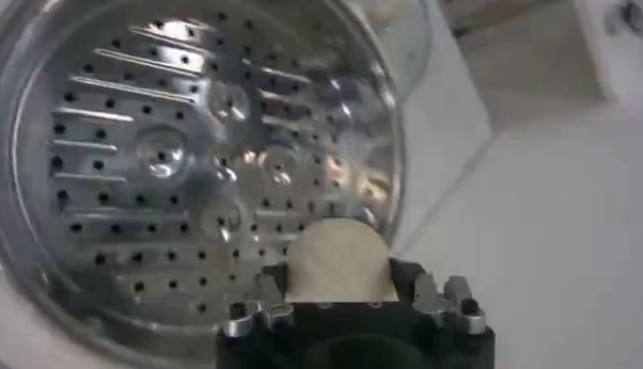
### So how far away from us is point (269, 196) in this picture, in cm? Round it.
~34 centimetres

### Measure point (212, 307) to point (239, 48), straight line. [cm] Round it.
~24 centimetres

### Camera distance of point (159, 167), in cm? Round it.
~29 centimetres

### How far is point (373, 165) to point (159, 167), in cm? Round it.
~20 centimetres

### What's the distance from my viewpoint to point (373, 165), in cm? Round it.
~35 centimetres

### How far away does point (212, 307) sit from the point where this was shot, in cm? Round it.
~31 centimetres

